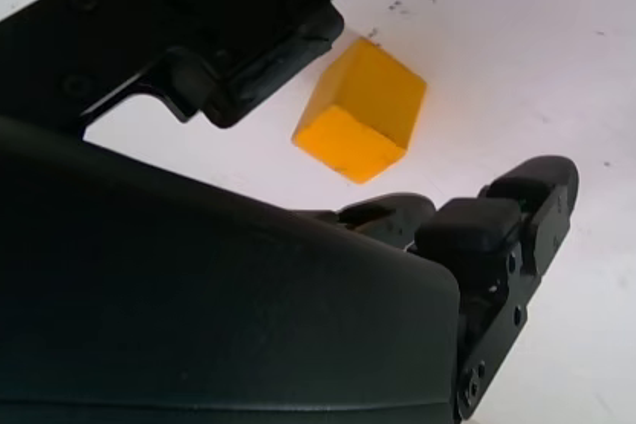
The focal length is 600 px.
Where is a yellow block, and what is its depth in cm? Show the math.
Position in the image: (356, 123)
Edges: (329, 165), (398, 62)
Apparent size = sqrt((398 - 329)**2 + (165 - 62)**2) = 124 px
Actual size ~ 6.6 cm
Distance = focal length * actual size / apparent size = 600 * 6.6 / 124 = 31.9 cm
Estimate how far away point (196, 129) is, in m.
0.42
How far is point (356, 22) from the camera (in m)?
0.31
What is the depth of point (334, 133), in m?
0.30
